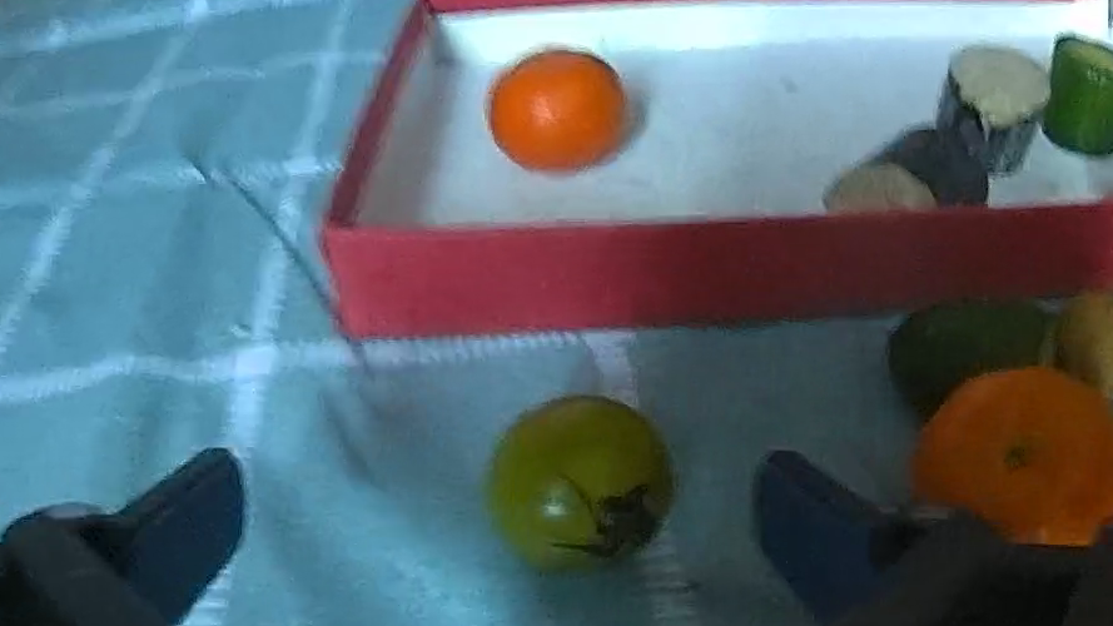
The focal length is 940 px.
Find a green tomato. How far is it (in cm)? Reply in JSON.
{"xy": [581, 482], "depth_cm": 15.8}
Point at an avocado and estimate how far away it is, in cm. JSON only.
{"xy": [965, 346], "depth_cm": 18.2}
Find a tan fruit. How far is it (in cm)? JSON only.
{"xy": [1098, 338], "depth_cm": 17.8}
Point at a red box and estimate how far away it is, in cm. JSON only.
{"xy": [779, 263], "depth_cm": 21.5}
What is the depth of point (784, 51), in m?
0.36
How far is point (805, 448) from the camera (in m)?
0.19
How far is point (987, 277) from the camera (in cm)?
21.3
